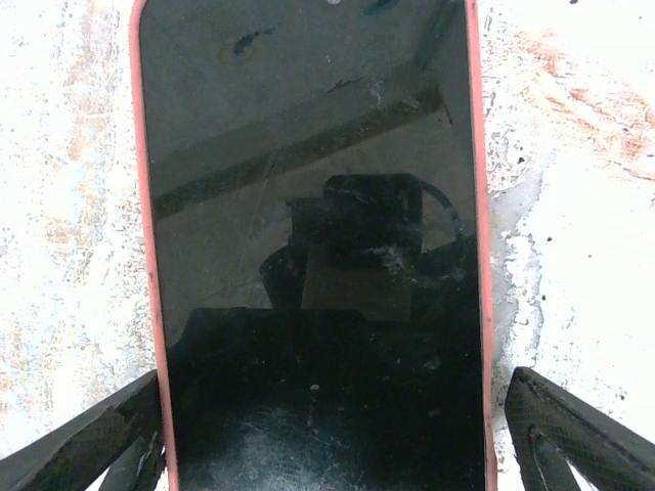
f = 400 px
Input: How far should I advance the hand so its fingertips are level with the phone seen at [306, 153]?
Output: 1.3 cm.
Input: How should I move — left/right, up/down — so the gripper aims at the phone seen at [306, 153]?
Output: 0.7 cm to the left and 5.4 cm up.
